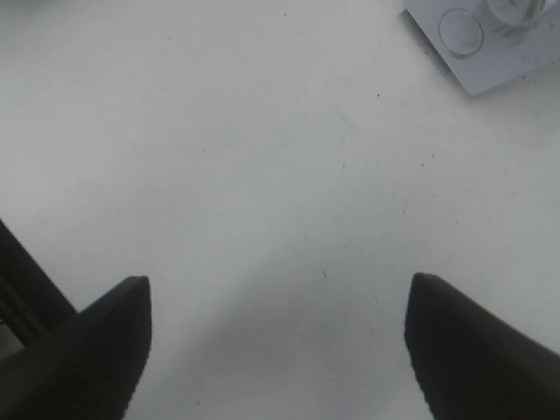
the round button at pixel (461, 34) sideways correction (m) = right: 0.133
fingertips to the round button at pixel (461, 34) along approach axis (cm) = 22.7
